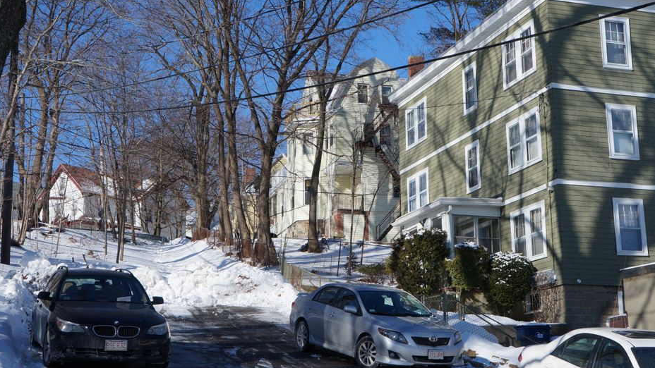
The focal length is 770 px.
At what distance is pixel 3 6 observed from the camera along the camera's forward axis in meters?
8.92

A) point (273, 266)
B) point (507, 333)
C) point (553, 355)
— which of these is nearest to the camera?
point (553, 355)

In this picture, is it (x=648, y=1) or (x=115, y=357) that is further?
(x=648, y=1)

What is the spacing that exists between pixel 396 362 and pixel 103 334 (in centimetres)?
501

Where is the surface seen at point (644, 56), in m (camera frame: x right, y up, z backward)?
(10.75, 4.35, -26.23)

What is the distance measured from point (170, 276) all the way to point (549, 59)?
1515 centimetres

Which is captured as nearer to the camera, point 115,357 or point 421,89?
point 115,357

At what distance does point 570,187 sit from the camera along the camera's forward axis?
81.0 feet

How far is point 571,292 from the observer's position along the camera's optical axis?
23.9 m

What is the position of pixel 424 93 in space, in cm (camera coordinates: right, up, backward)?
(429, 402, -3413)

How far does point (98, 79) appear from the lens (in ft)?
60.9

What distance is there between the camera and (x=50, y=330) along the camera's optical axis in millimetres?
11834

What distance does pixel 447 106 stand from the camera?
31831mm

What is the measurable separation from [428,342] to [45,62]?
11905mm

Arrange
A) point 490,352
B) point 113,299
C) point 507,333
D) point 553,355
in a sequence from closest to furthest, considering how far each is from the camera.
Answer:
point 553,355, point 113,299, point 490,352, point 507,333

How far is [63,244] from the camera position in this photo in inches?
1631

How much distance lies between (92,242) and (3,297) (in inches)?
1197

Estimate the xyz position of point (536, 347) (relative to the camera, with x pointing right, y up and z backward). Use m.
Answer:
(2.98, -2.33, -11.03)

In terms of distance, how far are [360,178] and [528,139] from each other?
23433 millimetres

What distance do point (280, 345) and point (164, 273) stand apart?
1692 cm

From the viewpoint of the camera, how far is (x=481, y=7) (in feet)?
145

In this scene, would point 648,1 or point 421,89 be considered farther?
point 421,89

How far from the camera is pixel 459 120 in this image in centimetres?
3079
